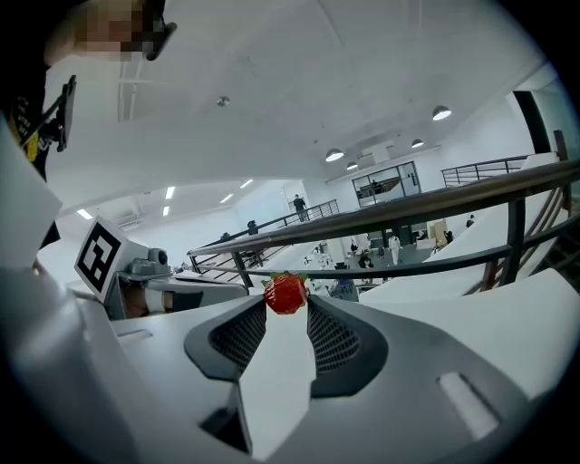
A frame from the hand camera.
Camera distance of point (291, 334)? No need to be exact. about 33 cm
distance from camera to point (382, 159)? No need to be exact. about 488 cm
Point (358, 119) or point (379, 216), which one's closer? point (379, 216)
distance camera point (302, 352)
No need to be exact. about 27 cm
